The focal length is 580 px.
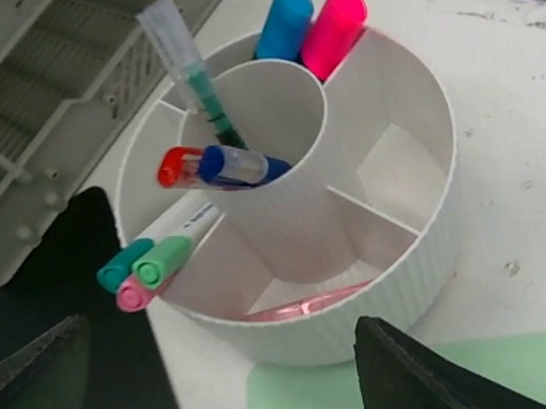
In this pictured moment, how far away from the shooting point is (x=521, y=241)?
290 millimetres

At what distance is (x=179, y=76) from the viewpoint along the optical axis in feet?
0.753

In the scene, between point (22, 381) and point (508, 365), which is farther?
point (508, 365)

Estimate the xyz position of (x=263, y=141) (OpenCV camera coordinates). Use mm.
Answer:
(-5, -27, 257)

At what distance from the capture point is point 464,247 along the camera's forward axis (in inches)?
11.70

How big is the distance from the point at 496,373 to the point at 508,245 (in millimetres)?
64

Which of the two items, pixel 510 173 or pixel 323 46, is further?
pixel 510 173

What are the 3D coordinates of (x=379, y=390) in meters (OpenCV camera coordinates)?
(0.023, 0.041, 0.127)

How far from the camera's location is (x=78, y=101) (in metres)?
0.376

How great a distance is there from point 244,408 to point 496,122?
8.07 inches

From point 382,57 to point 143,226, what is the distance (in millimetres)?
132

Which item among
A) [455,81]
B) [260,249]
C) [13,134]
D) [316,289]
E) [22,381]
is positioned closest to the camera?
[22,381]

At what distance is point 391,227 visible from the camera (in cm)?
22.9

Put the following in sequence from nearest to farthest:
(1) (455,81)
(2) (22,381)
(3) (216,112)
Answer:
(2) (22,381) < (3) (216,112) < (1) (455,81)

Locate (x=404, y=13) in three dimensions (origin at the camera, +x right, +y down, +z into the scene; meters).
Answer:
(0.083, -0.121, 0.384)

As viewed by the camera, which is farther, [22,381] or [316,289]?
[316,289]

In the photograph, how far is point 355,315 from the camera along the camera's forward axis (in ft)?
0.710

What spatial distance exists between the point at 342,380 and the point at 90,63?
1.058ft

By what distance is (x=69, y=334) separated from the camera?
0.127 meters

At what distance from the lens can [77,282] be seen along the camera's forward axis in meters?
0.363

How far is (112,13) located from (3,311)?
0.259 metres

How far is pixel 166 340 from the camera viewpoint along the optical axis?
1.064 ft

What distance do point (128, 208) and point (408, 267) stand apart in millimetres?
127
